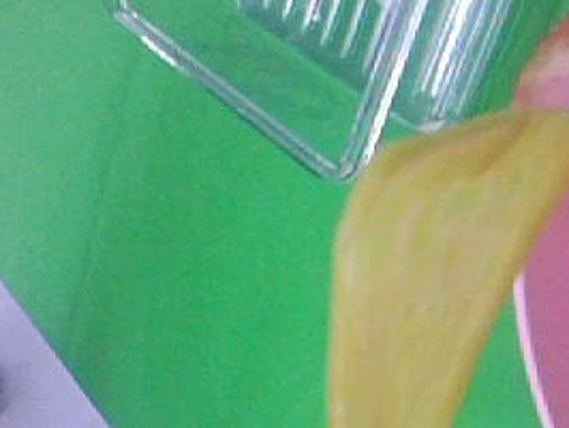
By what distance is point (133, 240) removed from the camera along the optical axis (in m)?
0.470

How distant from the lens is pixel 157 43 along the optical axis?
0.423m

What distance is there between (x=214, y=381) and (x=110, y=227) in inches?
3.77

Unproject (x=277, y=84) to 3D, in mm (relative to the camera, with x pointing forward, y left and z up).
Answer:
(387, 3, 46)

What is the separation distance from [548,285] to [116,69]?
0.260 meters

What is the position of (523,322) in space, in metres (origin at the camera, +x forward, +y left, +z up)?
(0.267, -0.060, -0.027)

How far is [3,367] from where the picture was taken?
3.685 ft

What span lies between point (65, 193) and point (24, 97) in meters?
0.059

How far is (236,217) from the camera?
0.414 meters

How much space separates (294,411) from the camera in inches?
15.53

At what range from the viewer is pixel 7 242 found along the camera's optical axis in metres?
0.563

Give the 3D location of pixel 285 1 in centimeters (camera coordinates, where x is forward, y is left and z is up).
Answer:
(38.0, -0.1, 7.5)

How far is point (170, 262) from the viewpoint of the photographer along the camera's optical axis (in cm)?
45.0

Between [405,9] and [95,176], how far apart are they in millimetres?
205

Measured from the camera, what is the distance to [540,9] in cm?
30.1

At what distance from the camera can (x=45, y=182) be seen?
526mm

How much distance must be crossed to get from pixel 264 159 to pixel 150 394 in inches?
5.22

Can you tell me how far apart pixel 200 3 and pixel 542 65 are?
0.192m
